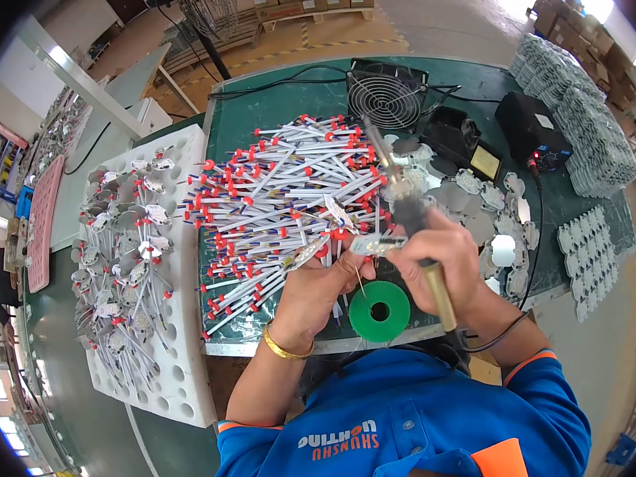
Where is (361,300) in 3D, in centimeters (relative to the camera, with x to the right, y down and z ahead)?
(4.8, 6.8, 26.0)

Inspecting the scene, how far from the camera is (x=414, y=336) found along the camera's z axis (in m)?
0.30

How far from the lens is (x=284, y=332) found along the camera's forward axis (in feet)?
0.72

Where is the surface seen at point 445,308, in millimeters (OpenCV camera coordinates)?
(101, 55, 169)

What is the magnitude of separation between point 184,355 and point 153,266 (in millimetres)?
146

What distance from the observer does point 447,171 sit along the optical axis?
33.6cm

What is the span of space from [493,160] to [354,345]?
387mm

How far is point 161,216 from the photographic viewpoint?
34.1cm

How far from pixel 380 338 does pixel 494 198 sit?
28.1 cm

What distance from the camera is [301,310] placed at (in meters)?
0.21

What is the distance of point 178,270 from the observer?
336mm

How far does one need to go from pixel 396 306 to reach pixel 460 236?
0.464 feet

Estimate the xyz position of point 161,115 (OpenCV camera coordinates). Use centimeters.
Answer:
(-51.6, -40.3, 60.3)

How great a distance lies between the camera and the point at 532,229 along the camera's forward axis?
30.4cm

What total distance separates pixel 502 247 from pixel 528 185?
6.58 inches

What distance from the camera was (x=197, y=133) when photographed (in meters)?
0.41

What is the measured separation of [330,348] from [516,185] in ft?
1.41

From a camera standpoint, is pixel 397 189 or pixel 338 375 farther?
pixel 338 375

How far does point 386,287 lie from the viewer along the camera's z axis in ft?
0.85
